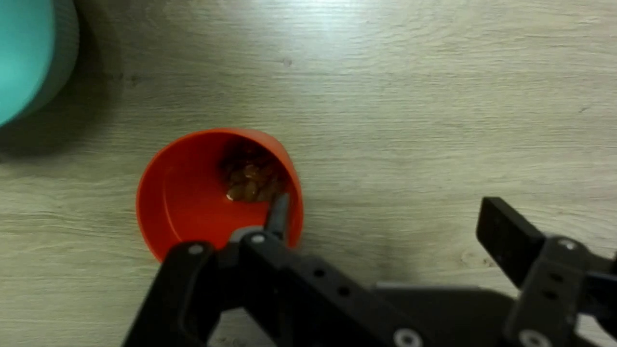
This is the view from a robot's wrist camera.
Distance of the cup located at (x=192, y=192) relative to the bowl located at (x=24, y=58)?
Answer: 17.6 cm.
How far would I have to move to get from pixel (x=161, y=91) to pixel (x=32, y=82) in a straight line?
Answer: 9.4 cm.
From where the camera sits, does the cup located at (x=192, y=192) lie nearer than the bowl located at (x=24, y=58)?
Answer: Yes.
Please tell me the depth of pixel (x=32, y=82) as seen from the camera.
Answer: 27.1 cm.
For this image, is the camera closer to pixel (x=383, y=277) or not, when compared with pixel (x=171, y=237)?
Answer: No.
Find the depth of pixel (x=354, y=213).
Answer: 31.3 cm.
